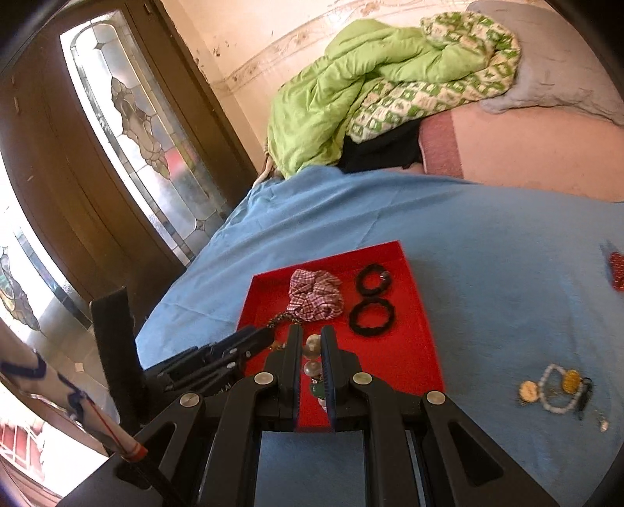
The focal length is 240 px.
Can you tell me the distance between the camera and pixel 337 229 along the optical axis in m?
0.457

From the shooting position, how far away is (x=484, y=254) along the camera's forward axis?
0.920ft

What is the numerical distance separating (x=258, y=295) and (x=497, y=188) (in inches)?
21.03

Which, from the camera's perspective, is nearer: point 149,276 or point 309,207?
point 309,207

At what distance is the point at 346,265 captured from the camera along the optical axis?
35.7 centimetres

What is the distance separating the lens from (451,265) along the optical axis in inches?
11.61

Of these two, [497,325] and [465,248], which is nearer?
[497,325]

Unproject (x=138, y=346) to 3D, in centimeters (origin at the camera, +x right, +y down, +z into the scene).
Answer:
(-40.3, 18.5, 44.4)

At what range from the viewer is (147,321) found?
1.670ft

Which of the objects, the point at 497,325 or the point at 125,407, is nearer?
the point at 125,407

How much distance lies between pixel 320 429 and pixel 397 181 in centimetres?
50.6

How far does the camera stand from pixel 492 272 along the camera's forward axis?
0.834ft

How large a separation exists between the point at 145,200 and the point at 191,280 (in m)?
0.551

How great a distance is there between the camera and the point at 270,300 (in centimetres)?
37.9

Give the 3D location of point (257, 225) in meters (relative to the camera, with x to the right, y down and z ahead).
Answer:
(-0.127, -0.109, 0.587)

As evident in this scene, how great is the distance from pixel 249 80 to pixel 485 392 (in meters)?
1.295

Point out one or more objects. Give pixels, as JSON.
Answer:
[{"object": "pearl necklace", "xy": [313, 357]}]

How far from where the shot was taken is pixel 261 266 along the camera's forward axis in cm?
45.5
